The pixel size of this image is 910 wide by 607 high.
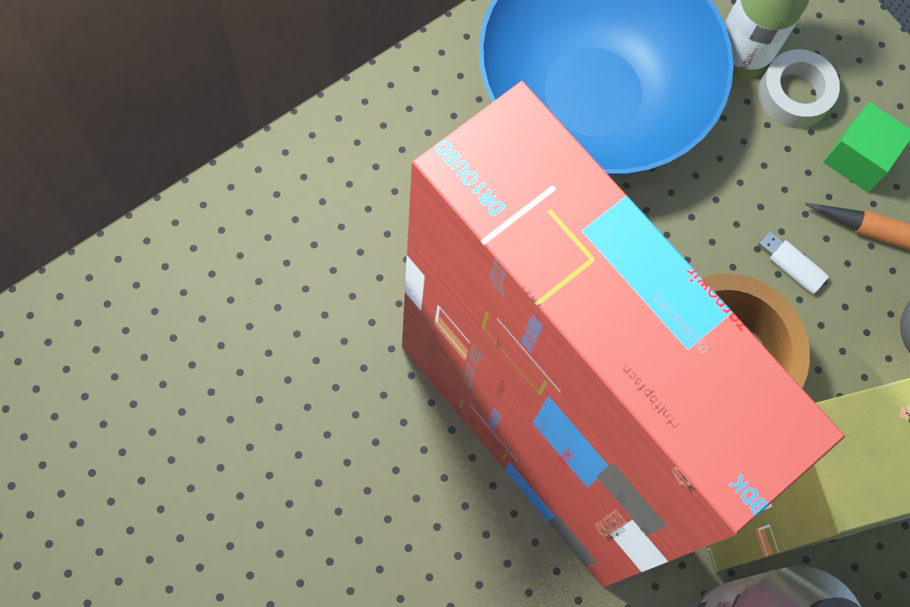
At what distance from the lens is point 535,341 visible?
0.534 meters

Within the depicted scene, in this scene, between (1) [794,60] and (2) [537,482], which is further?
(1) [794,60]

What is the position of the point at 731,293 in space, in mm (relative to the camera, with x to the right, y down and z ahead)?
(176, -6, 784)

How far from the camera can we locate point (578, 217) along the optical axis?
20.07 inches

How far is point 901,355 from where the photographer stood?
2.695 feet

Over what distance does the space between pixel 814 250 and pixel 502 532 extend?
28.8cm

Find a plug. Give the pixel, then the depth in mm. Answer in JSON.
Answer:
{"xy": [793, 262], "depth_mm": 828}

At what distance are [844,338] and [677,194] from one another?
5.79 inches

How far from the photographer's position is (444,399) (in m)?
0.796

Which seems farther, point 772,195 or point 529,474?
point 772,195

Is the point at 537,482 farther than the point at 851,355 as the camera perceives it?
No

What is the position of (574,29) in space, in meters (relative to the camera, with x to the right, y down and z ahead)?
(0.084, -0.193, 0.870)

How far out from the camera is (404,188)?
83.6cm

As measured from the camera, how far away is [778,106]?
2.788 feet

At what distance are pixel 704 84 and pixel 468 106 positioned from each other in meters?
0.162

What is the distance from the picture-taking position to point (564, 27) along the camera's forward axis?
34.15 inches

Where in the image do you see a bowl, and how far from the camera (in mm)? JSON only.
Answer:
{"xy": [615, 72], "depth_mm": 866}

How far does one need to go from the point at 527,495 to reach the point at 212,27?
51.7 centimetres

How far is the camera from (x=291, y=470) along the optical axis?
0.777 m
